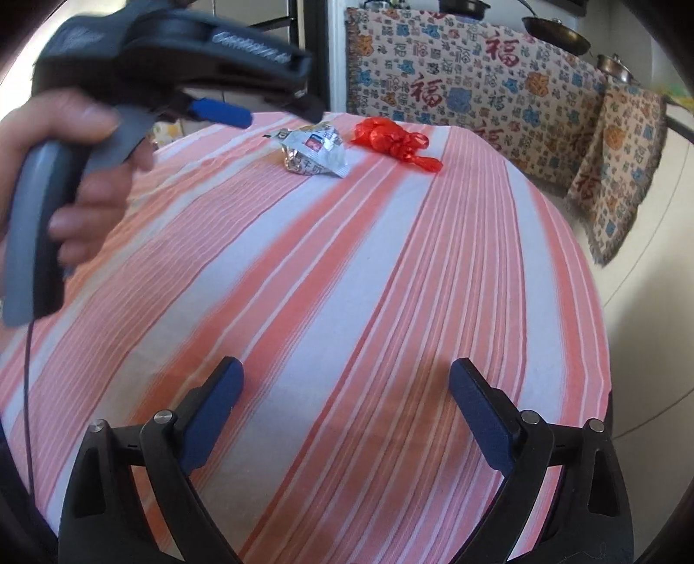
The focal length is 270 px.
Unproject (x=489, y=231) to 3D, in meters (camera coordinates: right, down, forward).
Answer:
(0.115, -0.044, 0.188)

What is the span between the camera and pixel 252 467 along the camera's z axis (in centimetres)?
8.9

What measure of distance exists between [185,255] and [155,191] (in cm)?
16.1

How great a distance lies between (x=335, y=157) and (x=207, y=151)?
0.218 metres

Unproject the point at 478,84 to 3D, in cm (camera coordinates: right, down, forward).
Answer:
(44.6, -67.2, 61.6)

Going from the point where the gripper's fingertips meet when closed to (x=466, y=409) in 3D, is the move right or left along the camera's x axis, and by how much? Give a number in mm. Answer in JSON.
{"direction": "right", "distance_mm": 48}

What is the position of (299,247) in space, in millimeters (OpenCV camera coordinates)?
(-29, -27, 176)

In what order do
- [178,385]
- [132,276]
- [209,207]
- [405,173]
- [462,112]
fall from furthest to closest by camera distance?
[462,112] > [405,173] > [209,207] > [132,276] > [178,385]

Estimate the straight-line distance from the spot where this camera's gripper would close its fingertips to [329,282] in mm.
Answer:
49

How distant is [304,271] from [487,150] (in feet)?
1.097

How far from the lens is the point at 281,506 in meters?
0.078

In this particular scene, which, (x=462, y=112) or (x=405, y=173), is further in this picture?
(x=462, y=112)

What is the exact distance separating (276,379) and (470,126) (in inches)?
39.16

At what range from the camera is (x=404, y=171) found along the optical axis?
0.252 meters

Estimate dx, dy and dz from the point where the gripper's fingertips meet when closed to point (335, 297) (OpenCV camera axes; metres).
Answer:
(-0.006, -0.031, 0.019)

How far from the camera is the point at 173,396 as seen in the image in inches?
4.17

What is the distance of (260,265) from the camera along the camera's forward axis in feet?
0.541

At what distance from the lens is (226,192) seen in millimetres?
228

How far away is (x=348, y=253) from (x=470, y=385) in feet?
0.361

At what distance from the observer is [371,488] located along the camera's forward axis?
0.085 m

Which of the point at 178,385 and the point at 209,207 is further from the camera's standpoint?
the point at 209,207

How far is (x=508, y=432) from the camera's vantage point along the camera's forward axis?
62mm

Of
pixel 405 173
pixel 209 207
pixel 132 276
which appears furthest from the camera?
pixel 405 173

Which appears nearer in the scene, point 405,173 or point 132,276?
point 132,276

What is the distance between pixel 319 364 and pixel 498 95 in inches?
38.77

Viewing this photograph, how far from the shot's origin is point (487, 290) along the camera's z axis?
0.488ft

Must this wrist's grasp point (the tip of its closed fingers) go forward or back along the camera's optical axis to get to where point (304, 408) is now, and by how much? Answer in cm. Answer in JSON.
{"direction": "back", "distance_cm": 2.1}
